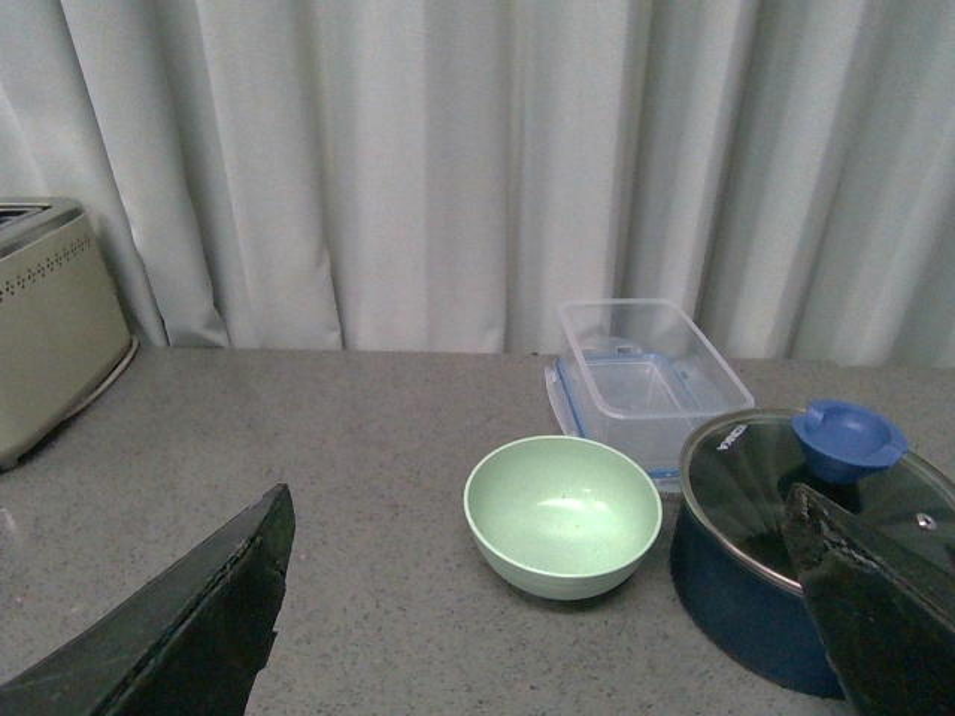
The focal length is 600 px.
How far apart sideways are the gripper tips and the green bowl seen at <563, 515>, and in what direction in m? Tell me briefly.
Approximately 0.057 meters right.
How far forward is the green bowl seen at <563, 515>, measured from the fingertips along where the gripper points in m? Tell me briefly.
Roughly 0.267 meters ahead of the tips.
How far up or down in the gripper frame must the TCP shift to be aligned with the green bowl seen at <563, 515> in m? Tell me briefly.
Roughly 0.264 meters down.
